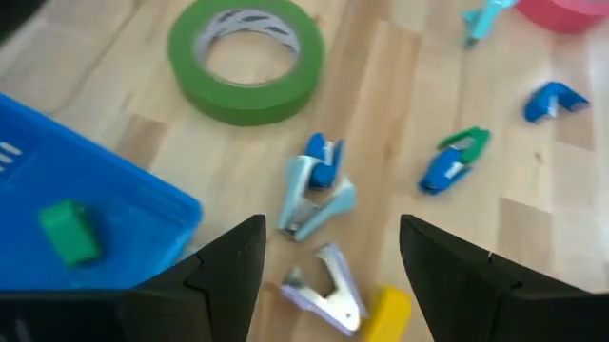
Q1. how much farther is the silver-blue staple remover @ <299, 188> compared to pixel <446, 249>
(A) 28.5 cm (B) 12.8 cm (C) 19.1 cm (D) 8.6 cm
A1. (B) 12.8 cm

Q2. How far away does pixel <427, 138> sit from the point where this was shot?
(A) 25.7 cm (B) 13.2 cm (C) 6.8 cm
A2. (A) 25.7 cm

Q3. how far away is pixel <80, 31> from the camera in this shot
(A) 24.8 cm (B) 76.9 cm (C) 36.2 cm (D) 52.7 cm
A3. (A) 24.8 cm

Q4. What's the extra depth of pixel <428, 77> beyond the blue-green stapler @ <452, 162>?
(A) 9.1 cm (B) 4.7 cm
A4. (B) 4.7 cm

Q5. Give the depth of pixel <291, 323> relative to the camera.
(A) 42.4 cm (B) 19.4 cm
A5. (B) 19.4 cm

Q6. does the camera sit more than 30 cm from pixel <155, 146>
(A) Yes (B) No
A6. (B) No

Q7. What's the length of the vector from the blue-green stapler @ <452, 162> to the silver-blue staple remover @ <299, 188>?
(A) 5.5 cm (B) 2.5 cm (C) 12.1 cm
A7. (C) 12.1 cm

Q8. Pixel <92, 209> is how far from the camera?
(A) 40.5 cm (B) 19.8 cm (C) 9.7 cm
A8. (B) 19.8 cm

